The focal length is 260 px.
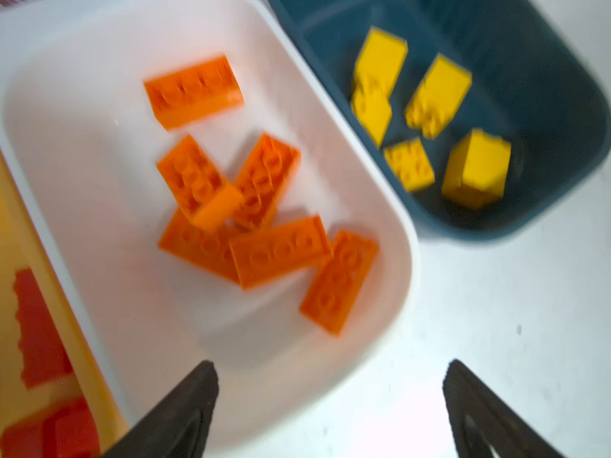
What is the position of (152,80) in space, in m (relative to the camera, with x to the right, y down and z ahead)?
(-0.113, -0.104, 0.204)

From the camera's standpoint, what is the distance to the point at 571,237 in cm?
20.5

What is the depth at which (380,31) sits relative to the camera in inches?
9.40

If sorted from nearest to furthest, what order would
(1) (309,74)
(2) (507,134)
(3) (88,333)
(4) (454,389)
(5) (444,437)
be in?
(4) (454,389) → (3) (88,333) → (1) (309,74) → (5) (444,437) → (2) (507,134)

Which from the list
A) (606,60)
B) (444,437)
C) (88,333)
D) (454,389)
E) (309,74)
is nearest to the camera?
(454,389)

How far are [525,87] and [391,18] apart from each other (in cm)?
13.4

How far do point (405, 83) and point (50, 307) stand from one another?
0.280 meters

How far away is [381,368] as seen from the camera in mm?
189

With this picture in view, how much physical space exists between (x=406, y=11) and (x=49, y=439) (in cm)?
39.2

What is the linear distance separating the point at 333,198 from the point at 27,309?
0.645 ft

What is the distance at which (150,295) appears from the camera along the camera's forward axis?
18.2 centimetres

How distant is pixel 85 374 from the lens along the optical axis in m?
0.129

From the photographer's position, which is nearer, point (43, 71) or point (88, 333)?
point (88, 333)

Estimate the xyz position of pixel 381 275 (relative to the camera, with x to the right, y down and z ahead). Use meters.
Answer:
(0.051, 0.029, 0.171)

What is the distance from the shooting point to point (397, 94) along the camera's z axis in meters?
0.226

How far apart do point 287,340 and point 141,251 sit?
120 millimetres

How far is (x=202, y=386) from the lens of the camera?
0.090 metres

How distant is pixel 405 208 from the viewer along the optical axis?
0.144 meters

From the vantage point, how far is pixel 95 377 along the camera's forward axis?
12.9 cm

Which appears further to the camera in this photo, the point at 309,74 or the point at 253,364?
the point at 253,364

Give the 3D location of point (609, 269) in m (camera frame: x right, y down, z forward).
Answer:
(0.258, 0.032, 0.200)

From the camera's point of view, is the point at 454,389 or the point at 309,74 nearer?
the point at 454,389

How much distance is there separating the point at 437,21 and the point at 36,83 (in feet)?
1.004
